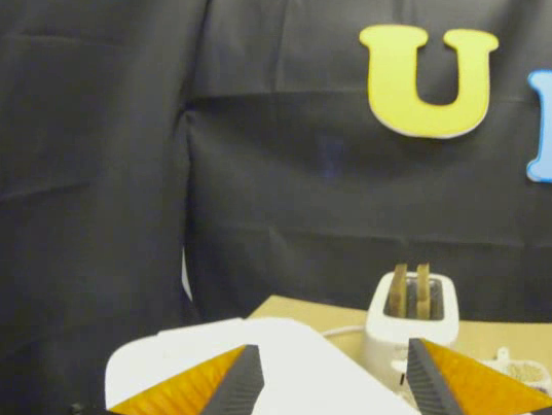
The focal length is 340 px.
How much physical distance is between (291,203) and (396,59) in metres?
0.485

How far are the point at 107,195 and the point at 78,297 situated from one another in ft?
0.998

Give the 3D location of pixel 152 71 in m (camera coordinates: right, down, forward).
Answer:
(-0.363, -0.426, 0.813)

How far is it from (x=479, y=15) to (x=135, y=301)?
4.102 feet

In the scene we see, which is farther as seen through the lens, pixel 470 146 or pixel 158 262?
pixel 158 262

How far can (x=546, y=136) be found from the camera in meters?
0.544

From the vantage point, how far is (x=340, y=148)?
76.5cm

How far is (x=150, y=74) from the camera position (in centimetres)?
81.2

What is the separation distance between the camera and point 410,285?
1.645ft

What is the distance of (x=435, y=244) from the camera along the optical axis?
704 mm

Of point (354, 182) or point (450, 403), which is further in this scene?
point (354, 182)

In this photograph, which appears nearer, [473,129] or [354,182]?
[473,129]

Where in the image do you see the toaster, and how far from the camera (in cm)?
(411, 315), 44.3 cm

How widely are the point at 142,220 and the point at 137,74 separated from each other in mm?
452

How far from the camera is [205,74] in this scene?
91.4 centimetres

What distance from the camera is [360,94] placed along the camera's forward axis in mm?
723

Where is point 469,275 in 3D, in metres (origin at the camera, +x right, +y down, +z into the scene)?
(0.458, 0.190, 0.675)

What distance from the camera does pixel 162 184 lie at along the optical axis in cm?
90.5
